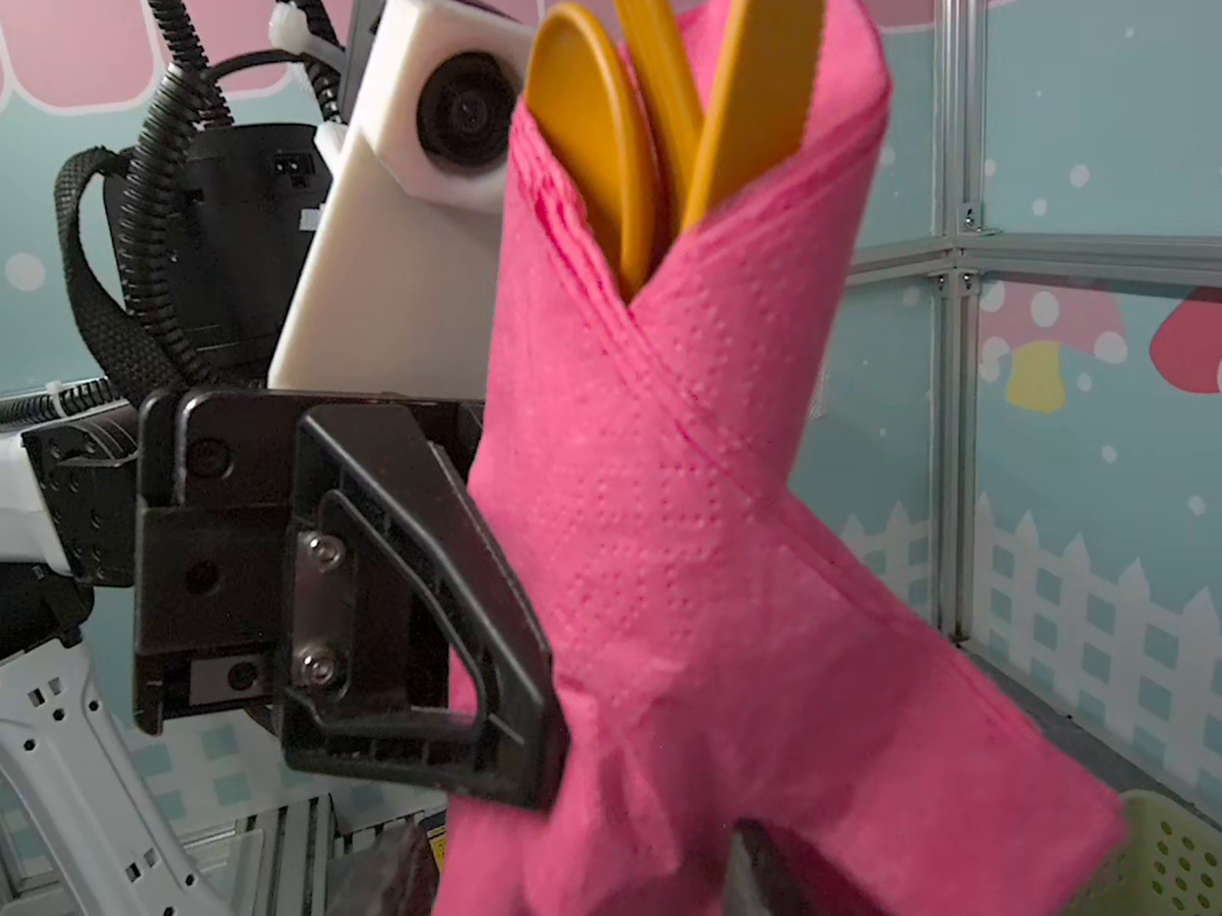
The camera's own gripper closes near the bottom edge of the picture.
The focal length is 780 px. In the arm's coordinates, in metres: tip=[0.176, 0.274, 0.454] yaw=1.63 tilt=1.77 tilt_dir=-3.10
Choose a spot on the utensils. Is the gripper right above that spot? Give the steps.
Utensils: at (685, 90)
Where the gripper would land: (565, 879)
Gap right in the image ~ 0.021 m
Gap up in the image ~ 0.010 m
Image right, in the arm's axes = (cos(yaw), sin(yaw)) = (cos(1.63), sin(1.63)) = (-0.059, 0.998)
Image up, in the arm's axes = (-sin(yaw), cos(yaw)) = (-0.998, -0.059)
Move = gap right * image right + gap up * image up = 0.021 * (-0.059, 0.998) + 0.010 * (-0.998, -0.059) = (-0.011, 0.020) m
New position = tip + move = (0.176, 0.274) + (-0.011, 0.020) = (0.165, 0.294) m
Length of the move = sqrt((-0.011)**2 + 0.020**2) = 0.023 m
Lined up (within 0.02 m)? 0.023 >= 0.02, so no
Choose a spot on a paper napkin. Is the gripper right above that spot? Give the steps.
Paper napkin: at (685, 539)
Where the gripper would land: (565, 879)
Gap right in the image ~ 0.017 m
Gap up in the image ~ -0.003 m
Image right, in the arm's axes = (cos(yaw), sin(yaw)) = (cos(1.63), sin(1.63)) = (-0.059, 0.998)
Image up, in the arm's axes = (-sin(yaw), cos(yaw)) = (-0.998, -0.059)
Move = gap right * image right + gap up * image up = 0.017 * (-0.059, 0.998) + (-0.003) * (-0.998, -0.059) = (0.002, 0.017) m
New position = tip + move = (0.176, 0.274) + (0.002, 0.017) = (0.178, 0.291) m
Length of the move = sqrt(0.002**2 + 0.017**2) = 0.017 m
Lined up (within 0.02 m)? 0.017 < 0.02, so yes
